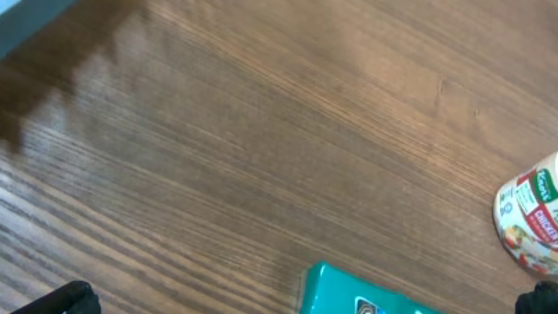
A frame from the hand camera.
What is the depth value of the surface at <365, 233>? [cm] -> Its depth is about 24.7 centimetres.
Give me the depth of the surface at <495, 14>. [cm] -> Somewhere near 44.4 centimetres.
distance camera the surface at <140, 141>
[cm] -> Its depth is about 22.8 centimetres.
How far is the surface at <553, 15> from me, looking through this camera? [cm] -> It's about 49.9 centimetres away.
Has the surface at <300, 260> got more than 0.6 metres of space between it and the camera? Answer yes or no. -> no
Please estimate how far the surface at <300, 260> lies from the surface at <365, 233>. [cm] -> Close to 4.4 centimetres.
